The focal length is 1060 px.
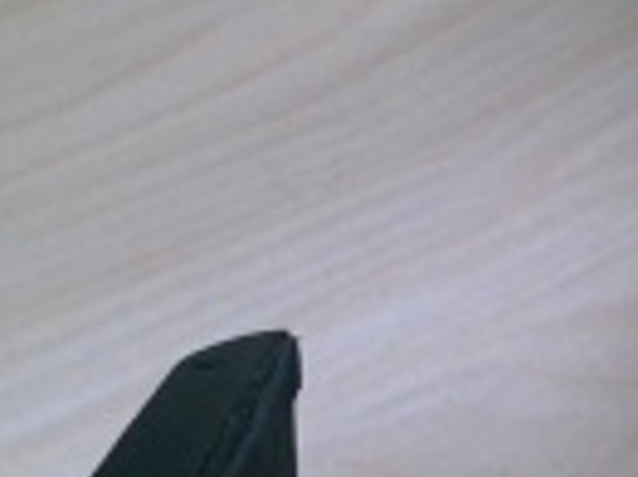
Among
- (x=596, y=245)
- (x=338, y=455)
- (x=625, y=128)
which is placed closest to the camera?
(x=338, y=455)

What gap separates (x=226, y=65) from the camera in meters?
0.272

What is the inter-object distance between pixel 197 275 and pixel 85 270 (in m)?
0.024

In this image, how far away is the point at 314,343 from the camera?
223 millimetres

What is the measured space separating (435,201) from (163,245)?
0.202 ft

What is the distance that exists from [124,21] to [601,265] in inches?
5.29

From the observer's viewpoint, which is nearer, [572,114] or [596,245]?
[596,245]

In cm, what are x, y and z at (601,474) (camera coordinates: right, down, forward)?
(5.6, 4.7, 20.2)

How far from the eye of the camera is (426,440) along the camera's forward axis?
0.682 ft

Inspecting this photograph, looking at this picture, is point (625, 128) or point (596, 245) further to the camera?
point (625, 128)

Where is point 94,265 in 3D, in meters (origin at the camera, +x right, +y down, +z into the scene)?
(-0.047, 0.006, 0.237)

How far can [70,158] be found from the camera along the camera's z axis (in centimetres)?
25.5

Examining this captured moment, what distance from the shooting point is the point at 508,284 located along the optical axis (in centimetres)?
23.0

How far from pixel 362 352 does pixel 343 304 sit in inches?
0.50

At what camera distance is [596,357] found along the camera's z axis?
0.716 feet

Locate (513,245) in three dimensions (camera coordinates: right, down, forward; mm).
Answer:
(44, 2, 236)

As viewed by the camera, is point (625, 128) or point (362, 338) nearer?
point (362, 338)

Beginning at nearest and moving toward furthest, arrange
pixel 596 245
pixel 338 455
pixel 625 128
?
1. pixel 338 455
2. pixel 596 245
3. pixel 625 128

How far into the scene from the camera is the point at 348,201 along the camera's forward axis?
245 mm

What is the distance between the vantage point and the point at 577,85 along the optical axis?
26.5 centimetres

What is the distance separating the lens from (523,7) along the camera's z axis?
0.926ft

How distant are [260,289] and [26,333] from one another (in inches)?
1.90

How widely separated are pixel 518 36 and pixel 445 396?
0.353 ft
